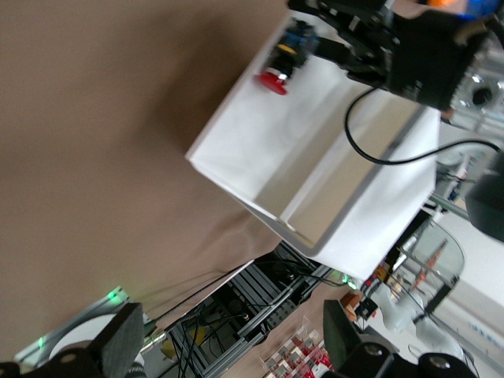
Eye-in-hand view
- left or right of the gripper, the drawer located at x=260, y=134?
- right
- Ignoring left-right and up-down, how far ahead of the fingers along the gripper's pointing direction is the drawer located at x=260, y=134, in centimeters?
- 25.4 cm
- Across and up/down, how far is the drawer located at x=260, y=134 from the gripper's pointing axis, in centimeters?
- 1.8 cm to the right; 11.8 cm up
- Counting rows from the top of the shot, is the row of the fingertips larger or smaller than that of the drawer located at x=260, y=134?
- larger
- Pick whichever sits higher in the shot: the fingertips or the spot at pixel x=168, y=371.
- the fingertips
